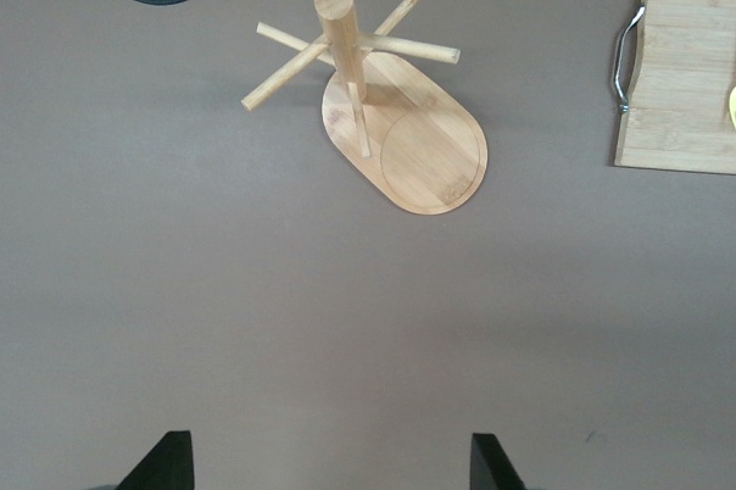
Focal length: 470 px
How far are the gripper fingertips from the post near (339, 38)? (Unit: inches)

11.0 inches, roughly.

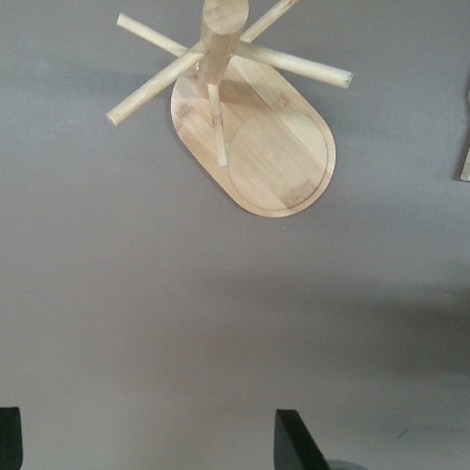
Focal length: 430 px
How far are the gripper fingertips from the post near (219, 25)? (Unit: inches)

8.0 inches, roughly.

